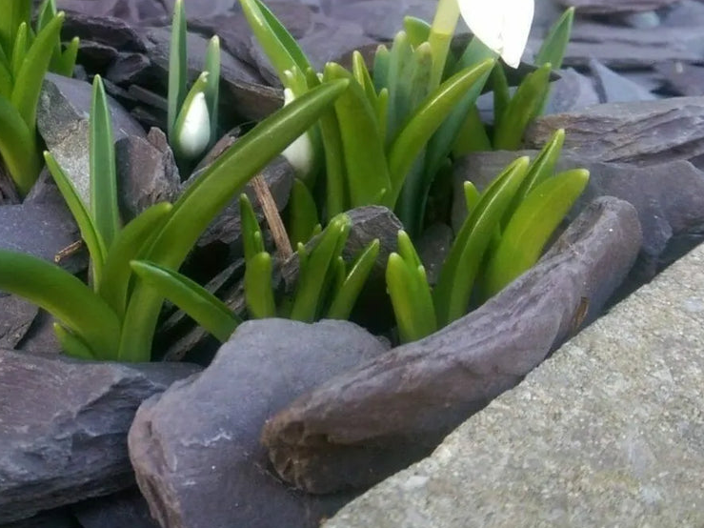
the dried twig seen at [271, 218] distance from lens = 12.5 inches
